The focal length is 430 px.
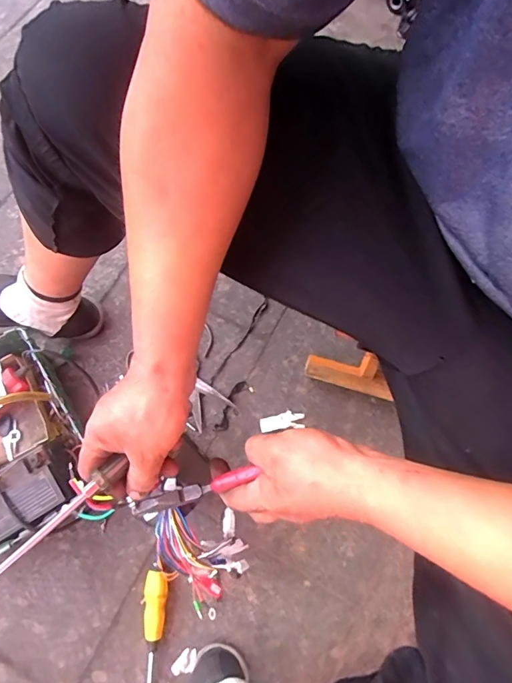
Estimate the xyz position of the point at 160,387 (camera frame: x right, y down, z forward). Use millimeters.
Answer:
(-79, 37, 340)

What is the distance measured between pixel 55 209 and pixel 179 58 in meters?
0.22

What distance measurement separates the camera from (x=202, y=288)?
32.1 centimetres

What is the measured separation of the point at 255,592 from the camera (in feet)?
2.12

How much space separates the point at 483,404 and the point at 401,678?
0.24 metres

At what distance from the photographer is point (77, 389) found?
28.39 inches

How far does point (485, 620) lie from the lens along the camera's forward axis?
1.086 feet

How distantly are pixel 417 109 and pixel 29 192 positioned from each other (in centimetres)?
34.3

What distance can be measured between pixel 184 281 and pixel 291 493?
18.1cm

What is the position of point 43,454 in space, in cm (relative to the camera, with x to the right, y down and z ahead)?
(-29.8, 15.7, 57.3)

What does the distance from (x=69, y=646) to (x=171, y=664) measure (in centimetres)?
15.0

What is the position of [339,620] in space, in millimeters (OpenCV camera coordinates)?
(115, 400, 644)

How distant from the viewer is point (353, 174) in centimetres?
36.7

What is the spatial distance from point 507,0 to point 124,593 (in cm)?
74.5

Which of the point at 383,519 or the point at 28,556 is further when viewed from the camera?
the point at 28,556

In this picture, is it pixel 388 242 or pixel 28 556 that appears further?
pixel 28 556

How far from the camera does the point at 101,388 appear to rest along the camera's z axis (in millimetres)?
701

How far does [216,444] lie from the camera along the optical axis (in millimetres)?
698

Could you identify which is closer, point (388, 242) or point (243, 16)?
point (243, 16)

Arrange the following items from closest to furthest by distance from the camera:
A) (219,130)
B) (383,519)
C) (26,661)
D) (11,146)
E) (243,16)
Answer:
(243,16) → (219,130) → (383,519) → (11,146) → (26,661)

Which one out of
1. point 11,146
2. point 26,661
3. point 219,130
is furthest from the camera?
point 26,661

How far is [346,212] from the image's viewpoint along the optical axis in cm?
37.0

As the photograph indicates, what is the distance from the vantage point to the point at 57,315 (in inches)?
25.89
